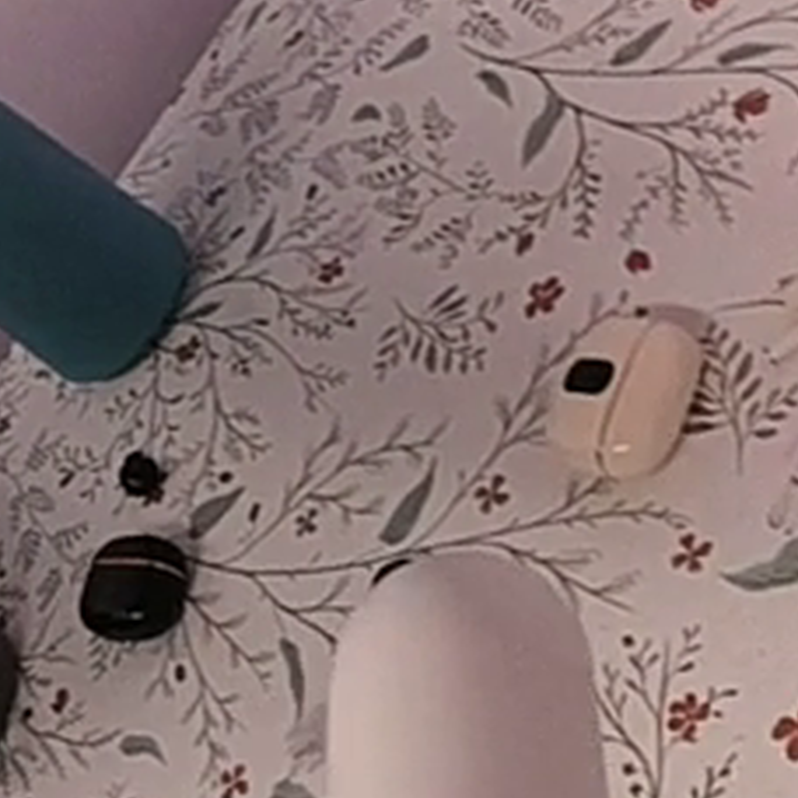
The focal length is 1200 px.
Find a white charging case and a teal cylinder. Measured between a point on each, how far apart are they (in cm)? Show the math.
White charging case: at (628, 383), depth ≈ 36.0 cm
Teal cylinder: at (5, 218), depth ≈ 51.8 cm
Difference in the image plane ≈ 27.8 cm
Depth difference = 51.8 − 36.0 = 15.8 cm
Distance = √(difference in the image plane² + depth difference²) = √(27.8² + 15.8²) = 32.0 cm
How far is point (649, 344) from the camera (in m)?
0.363
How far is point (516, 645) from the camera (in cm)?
9.8
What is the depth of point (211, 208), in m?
0.620
